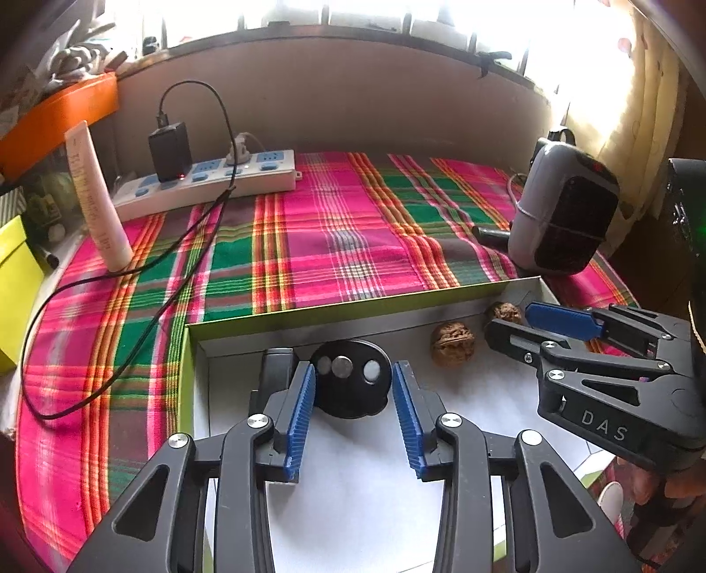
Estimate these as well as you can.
Query: Could you check if point (498, 224) is closer to the camera than 0.2 meters? Write 1 for yes and 0 for no.
Result: 0
Query: Tell me the distance from the camera to point (205, 210). Reply in plain English.
Result: It's roughly 0.25 meters from the lens.
Query: i need the depth for point (287, 295)
Reply in plain English.
Result: 0.19 meters or so.
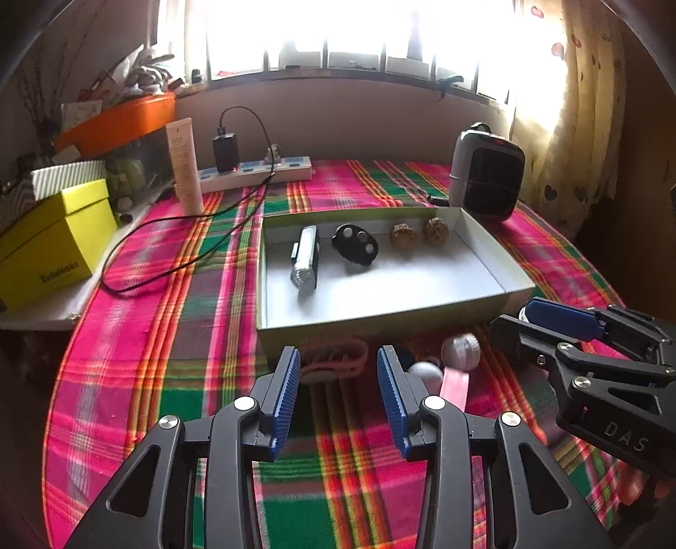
Query: Could you check if point (411, 136) is closer to the camera than 0.75 meters? Write 1 for yes and 0 for no.
Result: 1
Query: Tell me the distance from the camera to point (402, 316). Reply in plain English.
Result: It's roughly 0.17 meters from the lens.
Query: i need the depth for point (482, 311)
Reply in plain English.
Result: 0.19 meters or so.
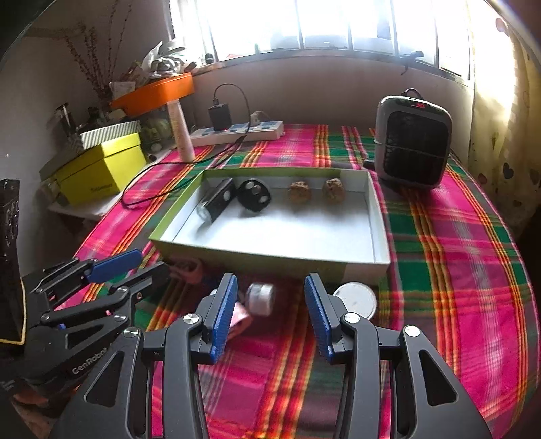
Query: Could you check if point (137, 309) is closer to the camera than 0.07 meters? Write 1 for yes and 0 for no.
Result: 0
Query: Tell me the distance from the camera to point (242, 131). Reply in plain English.
Result: It's roughly 0.45 meters from the lens.
Query: i need the depth for point (411, 198)
Reply in plain English.
Result: 0.24 meters or so.
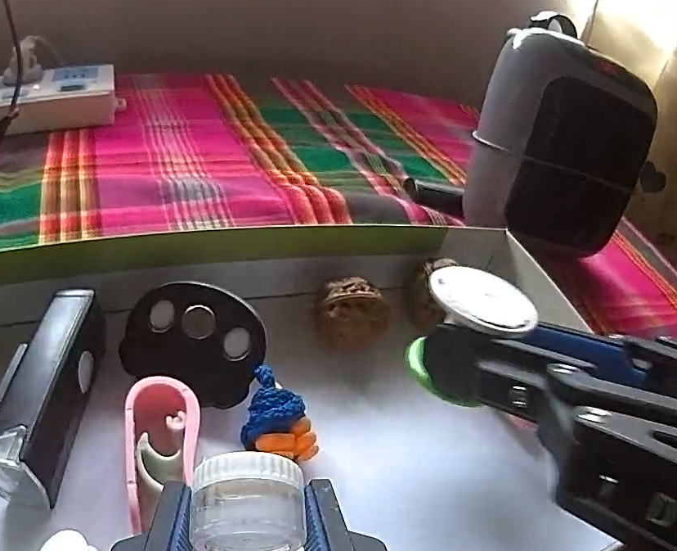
Query: Could you check if point (28, 546) is closer to the camera than 0.2 meters? Write 1 for yes and 0 for no.
Result: 1
Query: Tell me the distance from the camera to point (200, 499). Reply in plain English.
Result: It's roughly 0.10 meters from the lens.
Query: i need the depth for point (407, 108)
Reply in plain English.
Result: 0.48 meters or so.
